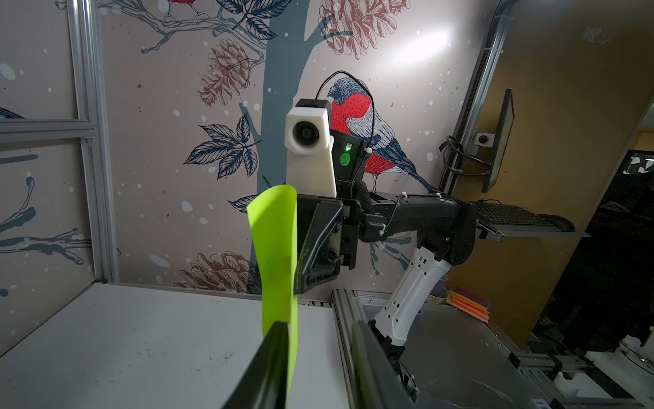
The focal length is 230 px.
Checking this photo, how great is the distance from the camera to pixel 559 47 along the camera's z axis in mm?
700

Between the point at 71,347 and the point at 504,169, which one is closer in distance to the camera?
the point at 71,347

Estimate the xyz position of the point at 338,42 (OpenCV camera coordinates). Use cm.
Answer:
(4.0, -39.2, 60.9)

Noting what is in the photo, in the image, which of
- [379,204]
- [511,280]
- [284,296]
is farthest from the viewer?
[511,280]

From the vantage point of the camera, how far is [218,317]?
24.99 inches

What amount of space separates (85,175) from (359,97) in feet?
2.51

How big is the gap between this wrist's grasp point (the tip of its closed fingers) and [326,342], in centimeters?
61.7

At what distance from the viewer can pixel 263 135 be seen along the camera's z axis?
65.7cm

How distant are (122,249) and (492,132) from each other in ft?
3.93

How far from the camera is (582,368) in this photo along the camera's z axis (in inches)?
27.38

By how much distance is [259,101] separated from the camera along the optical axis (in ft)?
2.07

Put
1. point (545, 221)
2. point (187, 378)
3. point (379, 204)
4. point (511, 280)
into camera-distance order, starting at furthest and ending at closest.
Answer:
point (511, 280)
point (545, 221)
point (187, 378)
point (379, 204)

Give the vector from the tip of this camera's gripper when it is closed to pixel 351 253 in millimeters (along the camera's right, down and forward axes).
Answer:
(28, -1, 134)

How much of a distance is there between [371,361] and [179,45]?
2.444 ft

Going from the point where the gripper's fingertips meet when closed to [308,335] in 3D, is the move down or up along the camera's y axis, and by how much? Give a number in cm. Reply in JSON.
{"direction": "down", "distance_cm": 30.1}

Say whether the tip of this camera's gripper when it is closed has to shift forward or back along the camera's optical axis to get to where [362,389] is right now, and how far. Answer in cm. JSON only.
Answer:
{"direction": "back", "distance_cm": 2.7}

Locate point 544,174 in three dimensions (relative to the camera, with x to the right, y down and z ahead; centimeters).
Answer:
(80.7, -8.7, 83.2)

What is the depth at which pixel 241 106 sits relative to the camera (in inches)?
24.75

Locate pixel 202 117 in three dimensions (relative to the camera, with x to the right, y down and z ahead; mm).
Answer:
(-327, -209, 626)

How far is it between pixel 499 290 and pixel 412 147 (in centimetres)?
73.4

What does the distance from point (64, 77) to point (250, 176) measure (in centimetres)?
45.5

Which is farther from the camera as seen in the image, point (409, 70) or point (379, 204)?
point (409, 70)

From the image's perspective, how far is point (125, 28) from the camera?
21.67 inches

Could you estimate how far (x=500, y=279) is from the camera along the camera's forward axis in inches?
37.35

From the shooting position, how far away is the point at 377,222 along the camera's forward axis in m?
0.32

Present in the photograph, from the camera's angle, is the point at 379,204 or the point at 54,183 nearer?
the point at 379,204

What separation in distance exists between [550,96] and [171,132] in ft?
3.83
